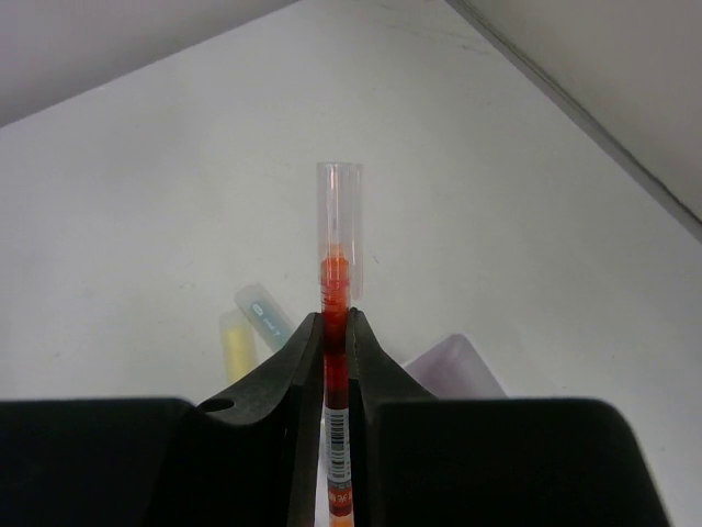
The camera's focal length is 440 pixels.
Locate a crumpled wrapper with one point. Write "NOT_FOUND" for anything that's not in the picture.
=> NOT_FOUND
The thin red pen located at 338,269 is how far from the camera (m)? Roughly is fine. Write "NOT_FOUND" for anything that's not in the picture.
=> 0.14 meters
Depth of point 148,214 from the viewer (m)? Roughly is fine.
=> 0.46 meters
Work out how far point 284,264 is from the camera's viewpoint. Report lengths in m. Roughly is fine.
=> 0.43 meters
